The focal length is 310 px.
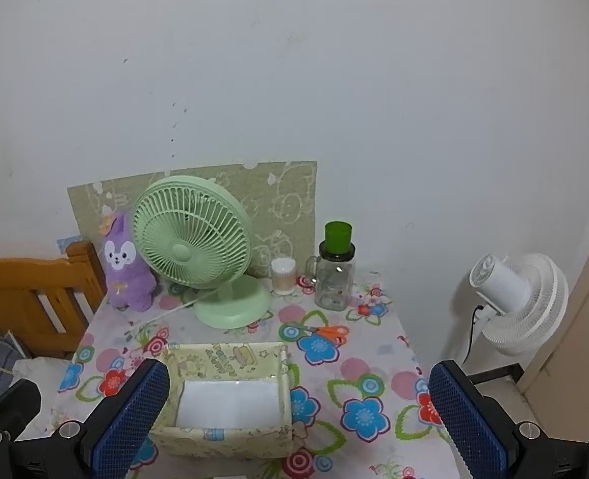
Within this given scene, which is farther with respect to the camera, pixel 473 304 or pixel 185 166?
pixel 473 304

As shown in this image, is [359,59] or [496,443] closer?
[496,443]

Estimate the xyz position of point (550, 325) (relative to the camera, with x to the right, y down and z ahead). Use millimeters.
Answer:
(611, 185, 541)

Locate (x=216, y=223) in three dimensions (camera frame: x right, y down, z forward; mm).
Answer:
(-115, -25, 457)

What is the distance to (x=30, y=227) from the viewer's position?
64.0 cm

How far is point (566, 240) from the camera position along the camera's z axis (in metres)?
0.813

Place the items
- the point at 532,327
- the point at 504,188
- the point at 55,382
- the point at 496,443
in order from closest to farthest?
the point at 496,443, the point at 55,382, the point at 532,327, the point at 504,188

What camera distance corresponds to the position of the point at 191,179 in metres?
0.443

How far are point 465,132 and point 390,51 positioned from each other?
262 millimetres

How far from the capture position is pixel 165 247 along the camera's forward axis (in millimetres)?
476

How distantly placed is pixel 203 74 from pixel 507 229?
880mm

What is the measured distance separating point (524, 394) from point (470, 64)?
142.7 cm

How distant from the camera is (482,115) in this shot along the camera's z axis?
2.006 feet

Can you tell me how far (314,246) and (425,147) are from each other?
1.160 feet

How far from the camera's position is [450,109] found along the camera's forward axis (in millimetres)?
606

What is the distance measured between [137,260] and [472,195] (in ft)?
2.706

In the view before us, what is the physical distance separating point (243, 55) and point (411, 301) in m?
0.776

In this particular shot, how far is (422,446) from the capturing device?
0.374 metres

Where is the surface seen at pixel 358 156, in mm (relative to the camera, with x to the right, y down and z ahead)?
(137, -180, 654)

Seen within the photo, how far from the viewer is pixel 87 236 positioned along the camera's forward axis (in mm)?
679

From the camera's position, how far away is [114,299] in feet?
2.119

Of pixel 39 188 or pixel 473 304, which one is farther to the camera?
pixel 473 304

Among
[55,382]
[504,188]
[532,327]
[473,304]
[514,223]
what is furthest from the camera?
[473,304]
